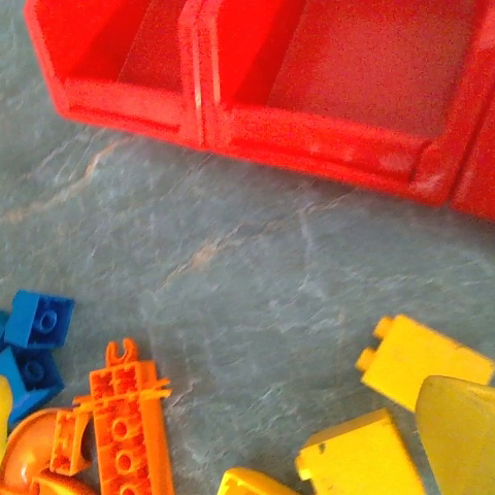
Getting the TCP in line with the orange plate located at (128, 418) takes 4.6 centimetres left and 10.5 centimetres down.
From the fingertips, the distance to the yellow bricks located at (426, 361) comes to 10.6 centimetres.
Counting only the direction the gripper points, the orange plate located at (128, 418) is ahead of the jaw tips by 8.3 centimetres.
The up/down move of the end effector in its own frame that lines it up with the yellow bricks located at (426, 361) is 3.8 centimetres down.
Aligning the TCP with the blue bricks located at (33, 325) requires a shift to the left.
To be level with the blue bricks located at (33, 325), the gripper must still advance 13.1 centimetres.
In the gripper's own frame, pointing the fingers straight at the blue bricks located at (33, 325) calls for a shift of 11.1 centimetres left and 8.0 centimetres down.
